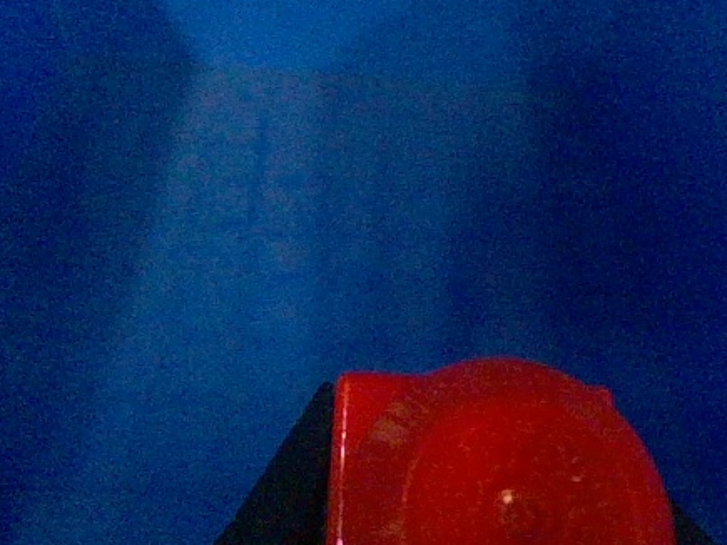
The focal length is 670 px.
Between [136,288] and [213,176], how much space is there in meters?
0.076

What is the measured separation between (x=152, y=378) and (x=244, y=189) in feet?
0.365

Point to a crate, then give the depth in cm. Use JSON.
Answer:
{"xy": [338, 87], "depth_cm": 40.0}

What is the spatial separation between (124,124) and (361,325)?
0.177 meters

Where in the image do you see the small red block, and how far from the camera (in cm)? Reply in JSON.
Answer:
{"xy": [503, 507], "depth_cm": 6.3}

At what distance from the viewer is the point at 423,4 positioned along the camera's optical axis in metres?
0.373

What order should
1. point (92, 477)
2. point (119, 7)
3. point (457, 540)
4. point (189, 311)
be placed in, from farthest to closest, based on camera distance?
point (119, 7)
point (189, 311)
point (92, 477)
point (457, 540)

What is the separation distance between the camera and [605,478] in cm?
6.5

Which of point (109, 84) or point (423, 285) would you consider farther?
point (109, 84)

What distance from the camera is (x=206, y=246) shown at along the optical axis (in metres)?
0.319

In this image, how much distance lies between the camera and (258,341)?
292 millimetres

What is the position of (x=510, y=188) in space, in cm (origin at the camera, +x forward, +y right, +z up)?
(36.2, 8.0, 4.6)

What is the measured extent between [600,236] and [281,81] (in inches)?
8.06

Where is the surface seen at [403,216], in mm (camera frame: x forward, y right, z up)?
(344, 21, 29)

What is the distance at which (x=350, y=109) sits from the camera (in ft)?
1.276

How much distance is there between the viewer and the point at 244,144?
1.194 ft

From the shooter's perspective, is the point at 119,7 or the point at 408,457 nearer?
the point at 408,457

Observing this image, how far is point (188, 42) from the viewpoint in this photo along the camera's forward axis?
0.392 meters

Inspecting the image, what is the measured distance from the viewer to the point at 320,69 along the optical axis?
1.333 feet
